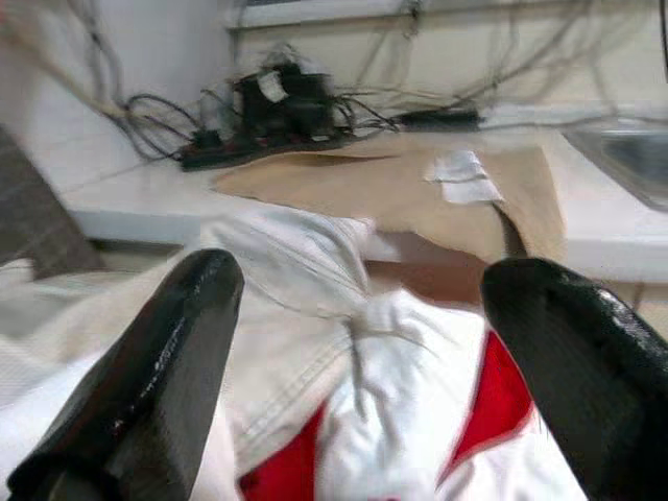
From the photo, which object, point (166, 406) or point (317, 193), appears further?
point (317, 193)

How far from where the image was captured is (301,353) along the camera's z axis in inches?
10.81

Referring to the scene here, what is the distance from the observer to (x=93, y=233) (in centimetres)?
47.9

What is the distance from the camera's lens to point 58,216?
1.437ft

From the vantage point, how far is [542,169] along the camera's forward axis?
0.48 m

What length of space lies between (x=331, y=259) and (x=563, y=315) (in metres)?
0.29

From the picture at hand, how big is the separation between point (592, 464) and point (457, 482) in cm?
18.1

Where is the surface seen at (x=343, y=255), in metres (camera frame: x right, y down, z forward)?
(0.009, 0.008, 0.360)

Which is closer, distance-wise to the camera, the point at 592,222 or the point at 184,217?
the point at 592,222

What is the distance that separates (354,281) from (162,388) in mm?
295

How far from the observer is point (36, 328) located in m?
0.27

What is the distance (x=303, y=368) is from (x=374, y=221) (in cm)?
15.5

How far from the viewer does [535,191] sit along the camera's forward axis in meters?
0.41

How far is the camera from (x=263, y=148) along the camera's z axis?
706mm

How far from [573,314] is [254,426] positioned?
7.90 inches

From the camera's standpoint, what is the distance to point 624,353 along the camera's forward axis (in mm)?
63

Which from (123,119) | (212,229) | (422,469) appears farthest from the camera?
(123,119)

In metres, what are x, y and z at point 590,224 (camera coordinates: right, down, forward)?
(0.216, -0.017, 0.355)

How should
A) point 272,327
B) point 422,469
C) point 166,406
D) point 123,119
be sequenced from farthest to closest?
point 123,119, point 272,327, point 422,469, point 166,406

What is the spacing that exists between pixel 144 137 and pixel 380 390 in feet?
1.92

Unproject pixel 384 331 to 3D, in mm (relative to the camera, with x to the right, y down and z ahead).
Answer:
(32, 54, 268)

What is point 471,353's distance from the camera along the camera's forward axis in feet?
0.83

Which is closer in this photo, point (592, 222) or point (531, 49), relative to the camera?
point (592, 222)
